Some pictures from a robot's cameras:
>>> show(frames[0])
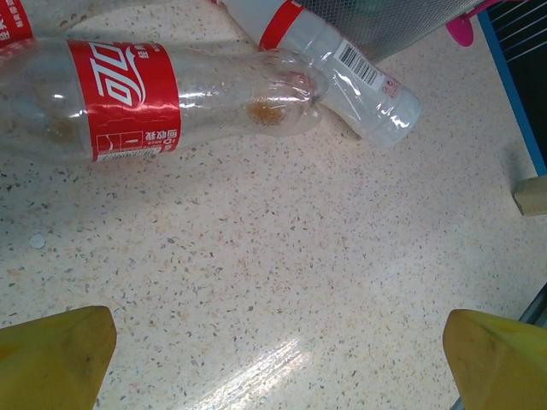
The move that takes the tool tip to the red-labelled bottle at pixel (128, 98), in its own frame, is 73 millimeters to the left, 46 millimeters up and 98 millimeters forward.
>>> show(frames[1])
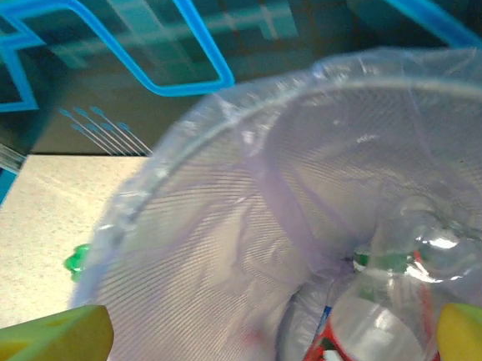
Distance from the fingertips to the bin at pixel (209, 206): 125 millimeters.
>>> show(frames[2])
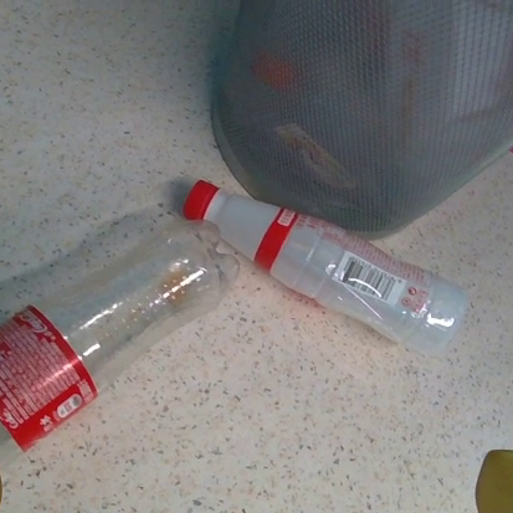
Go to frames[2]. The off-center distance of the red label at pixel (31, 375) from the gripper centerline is 97 millimeters to the left.
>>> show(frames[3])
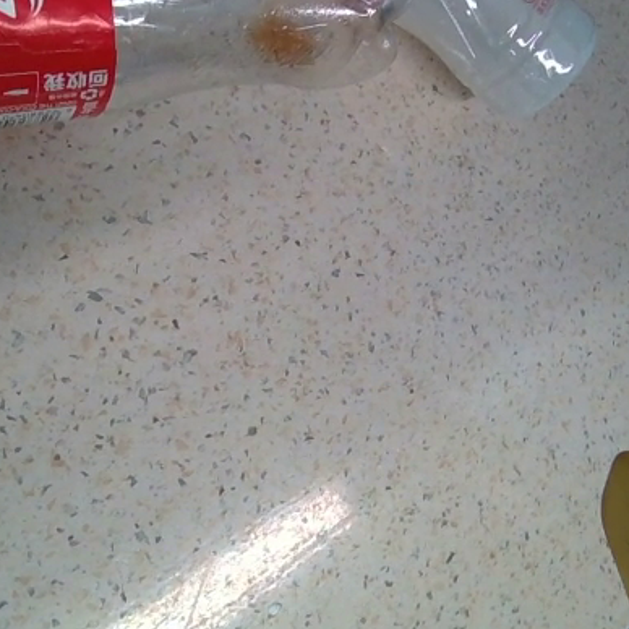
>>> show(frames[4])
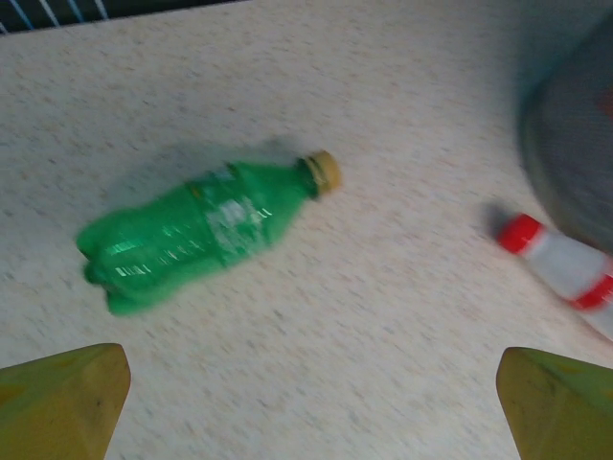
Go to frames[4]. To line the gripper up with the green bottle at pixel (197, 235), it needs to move 63 millimeters to the left.
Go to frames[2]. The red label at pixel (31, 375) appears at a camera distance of 228 millimeters.
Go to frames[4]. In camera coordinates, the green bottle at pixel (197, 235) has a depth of 206 millimeters.
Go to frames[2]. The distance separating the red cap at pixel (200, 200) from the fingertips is 268 millimeters.
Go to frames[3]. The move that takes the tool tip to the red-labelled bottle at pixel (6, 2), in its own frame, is 67 millimeters to the left, 58 millimeters up and 88 millimeters forward.
